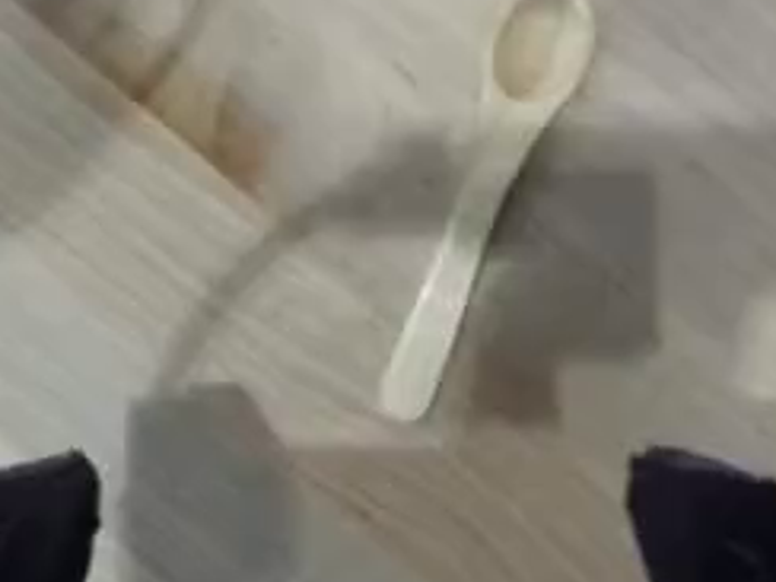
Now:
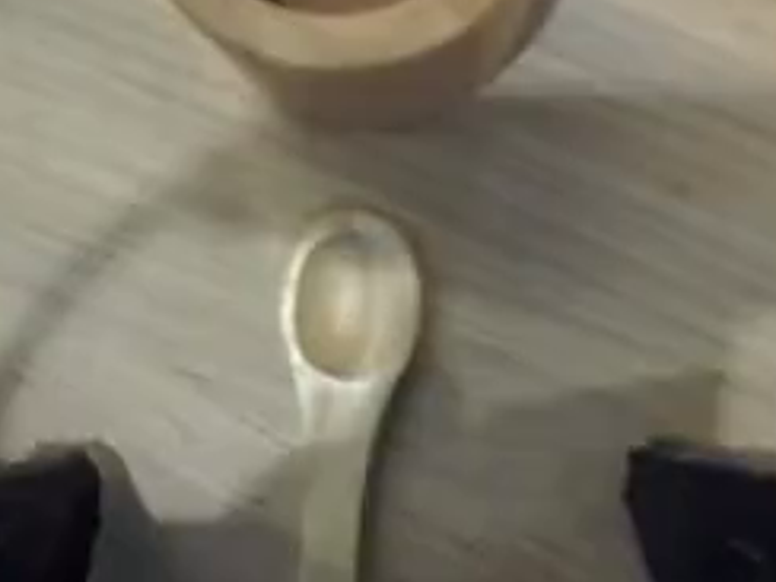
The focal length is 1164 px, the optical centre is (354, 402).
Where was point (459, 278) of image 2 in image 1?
[621, 48]
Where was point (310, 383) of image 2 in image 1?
[491, 98]
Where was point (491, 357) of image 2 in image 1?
[627, 115]
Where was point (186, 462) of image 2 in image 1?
[380, 134]
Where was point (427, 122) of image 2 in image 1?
out of view
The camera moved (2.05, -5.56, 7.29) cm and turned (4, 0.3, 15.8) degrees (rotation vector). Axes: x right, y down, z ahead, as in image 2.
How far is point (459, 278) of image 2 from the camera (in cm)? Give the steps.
Match in image 1: (621, 48)
Lens distortion: small
With the camera's turn undone = (621, 48) rotated by (-4, -0.3, -15.8) degrees = (516, 78)
Disparity in y = 78 − 278 = -200 px
Pixels from centre = 78 − 402 = -324 px
Depth = (focal length × move down − pixels from centre × move ahead) ÷ disparity = (1164 × (-5.56) − (-324) × 7.29) ÷ (-200) = (-6471.84 − (-2361.96)) ÷ (-200) = -4109.88 ÷ (-200) = 20.5 cm
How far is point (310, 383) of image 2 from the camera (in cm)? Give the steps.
Match in image 1: (491, 98)
Lens distortion: small
With the camera's turn undone = (491, 98) rotated by (-4, -0.3, -15.8) degrees = (407, 158)
Disparity in y = 158 − 383 = -225 px
Pixels from centre = 158 − 402 = -244 px
Depth = (focal length × move down − pixels from centre × move ahead) ÷ disparity = (1164 × (-5.56) − (-244) × 7.29) ÷ (-225) = (-6471.84 − (-1778.76)) ÷ (-225) = -4693.08 ÷ (-225) = 20.9 cm
